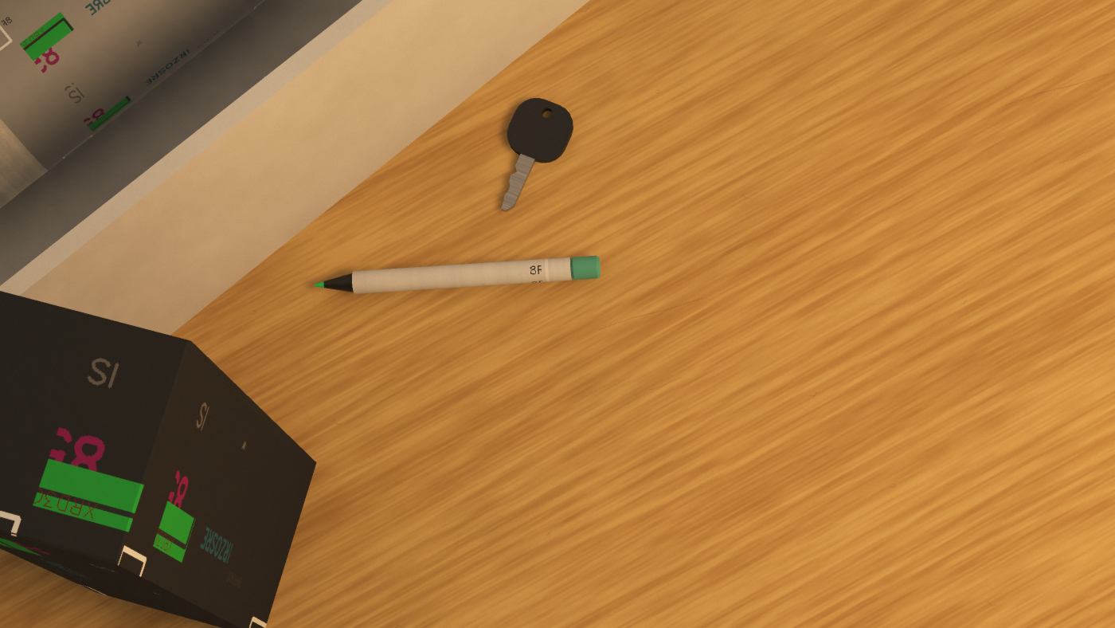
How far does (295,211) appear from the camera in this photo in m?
0.855

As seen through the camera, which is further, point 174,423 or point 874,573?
point 874,573

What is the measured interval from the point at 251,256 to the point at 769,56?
8.45 inches

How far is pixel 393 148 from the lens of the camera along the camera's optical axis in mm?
872

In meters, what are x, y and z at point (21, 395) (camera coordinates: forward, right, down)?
(0.664, -0.158, 0.024)

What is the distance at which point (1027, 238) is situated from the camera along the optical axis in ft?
2.781

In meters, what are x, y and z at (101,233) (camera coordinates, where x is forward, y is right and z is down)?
(0.755, -0.153, -0.027)

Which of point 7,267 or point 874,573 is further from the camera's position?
point 7,267

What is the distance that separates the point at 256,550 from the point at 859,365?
23.3cm

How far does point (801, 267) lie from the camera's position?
2.798 ft

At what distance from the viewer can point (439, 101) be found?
865mm

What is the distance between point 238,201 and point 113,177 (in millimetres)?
95

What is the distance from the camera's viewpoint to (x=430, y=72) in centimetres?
83.7

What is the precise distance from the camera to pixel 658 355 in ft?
2.786

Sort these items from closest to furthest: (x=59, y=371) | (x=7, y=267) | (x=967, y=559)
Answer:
1. (x=59, y=371)
2. (x=967, y=559)
3. (x=7, y=267)

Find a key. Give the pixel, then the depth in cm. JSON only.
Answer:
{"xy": [535, 140], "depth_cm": 87.1}

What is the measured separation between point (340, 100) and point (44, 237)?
15.3cm

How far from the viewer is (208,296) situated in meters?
0.863
